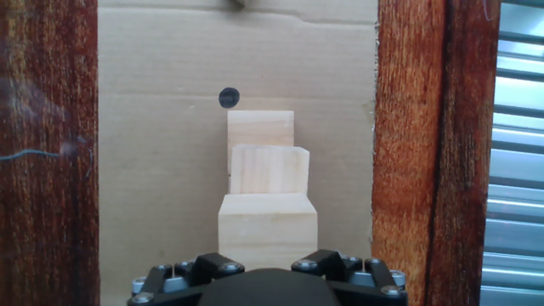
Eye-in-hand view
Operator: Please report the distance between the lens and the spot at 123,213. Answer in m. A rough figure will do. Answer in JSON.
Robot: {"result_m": 0.41}
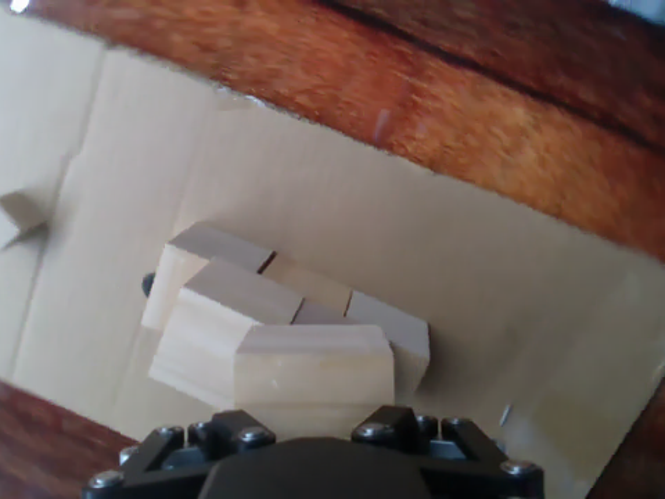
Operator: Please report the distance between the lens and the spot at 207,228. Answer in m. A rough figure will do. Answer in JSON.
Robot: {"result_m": 0.44}
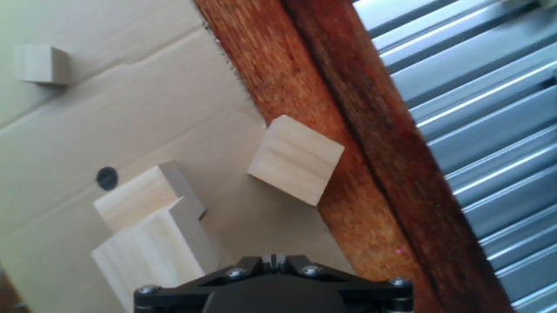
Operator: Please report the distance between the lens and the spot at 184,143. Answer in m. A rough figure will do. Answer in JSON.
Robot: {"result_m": 0.38}
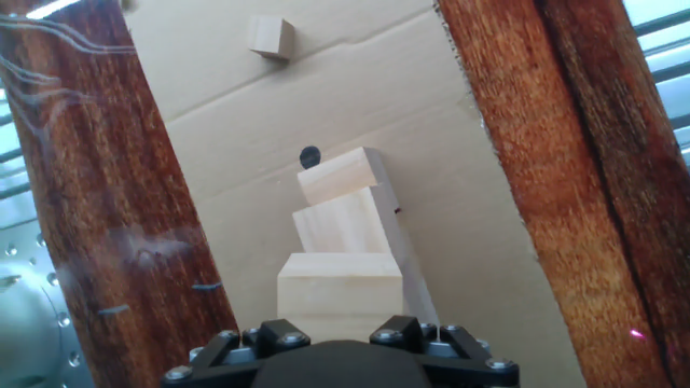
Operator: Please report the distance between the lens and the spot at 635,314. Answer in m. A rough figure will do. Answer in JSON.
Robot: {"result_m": 0.40}
